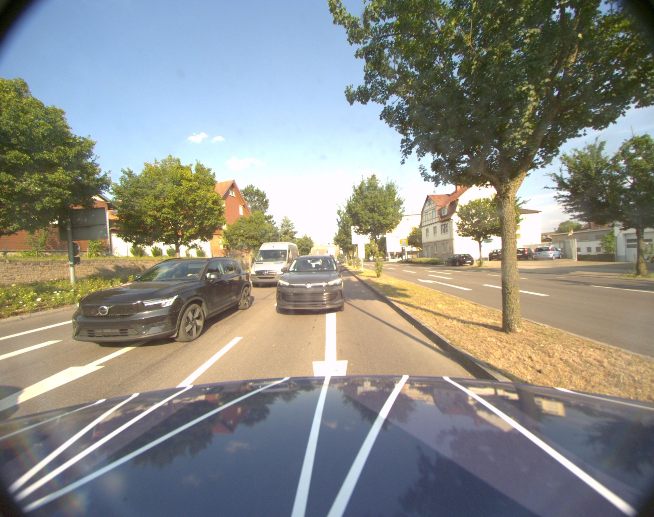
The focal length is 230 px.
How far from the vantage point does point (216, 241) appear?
33989mm

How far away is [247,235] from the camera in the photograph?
2495 centimetres

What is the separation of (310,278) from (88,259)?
23.3 m

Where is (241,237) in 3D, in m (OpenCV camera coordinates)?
(-9.47, -2.53, 25.05)

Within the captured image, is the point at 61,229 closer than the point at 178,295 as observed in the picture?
No

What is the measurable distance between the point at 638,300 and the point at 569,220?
998 centimetres

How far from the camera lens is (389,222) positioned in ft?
42.4

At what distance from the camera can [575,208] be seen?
14224 millimetres

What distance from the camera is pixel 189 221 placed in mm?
16451

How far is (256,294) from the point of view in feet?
36.1

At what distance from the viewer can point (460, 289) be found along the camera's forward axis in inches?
408

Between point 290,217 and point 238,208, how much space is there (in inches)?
637

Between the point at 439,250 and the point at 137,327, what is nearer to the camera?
the point at 137,327

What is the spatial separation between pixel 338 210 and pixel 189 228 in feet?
47.7

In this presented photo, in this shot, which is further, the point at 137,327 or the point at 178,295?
the point at 178,295

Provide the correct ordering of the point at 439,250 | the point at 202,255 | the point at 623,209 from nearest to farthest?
the point at 623,209 → the point at 202,255 → the point at 439,250

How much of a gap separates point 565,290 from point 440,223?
30190mm

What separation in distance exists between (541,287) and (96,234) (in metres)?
20.1

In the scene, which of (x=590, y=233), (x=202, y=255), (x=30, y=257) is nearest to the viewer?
(x=30, y=257)

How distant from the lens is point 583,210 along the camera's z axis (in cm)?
1337

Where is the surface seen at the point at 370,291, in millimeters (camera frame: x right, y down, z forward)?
(1888, 1345, 10246)

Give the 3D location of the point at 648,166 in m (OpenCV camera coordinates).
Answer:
(14.37, -4.22, 10.30)

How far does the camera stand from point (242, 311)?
679 cm
